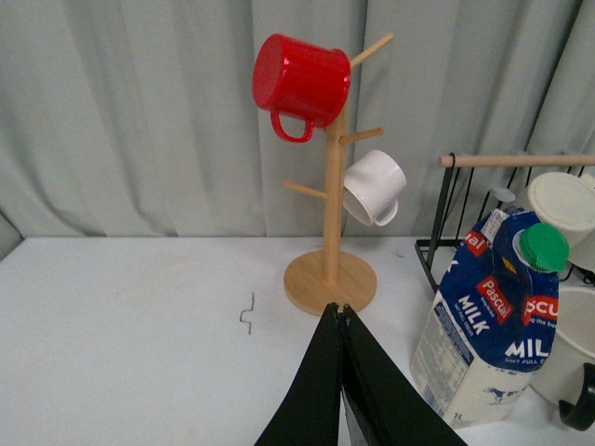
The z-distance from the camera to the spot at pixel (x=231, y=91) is 447 mm.
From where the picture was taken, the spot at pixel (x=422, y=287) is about 506 mm away.
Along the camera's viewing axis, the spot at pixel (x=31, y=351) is 422 mm out.
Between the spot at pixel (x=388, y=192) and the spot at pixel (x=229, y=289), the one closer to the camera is the spot at pixel (x=388, y=192).
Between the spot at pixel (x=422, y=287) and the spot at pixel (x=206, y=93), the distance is 376 mm.
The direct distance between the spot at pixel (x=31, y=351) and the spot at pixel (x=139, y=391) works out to 152 mm.
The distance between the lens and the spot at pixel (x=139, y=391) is 379 mm.
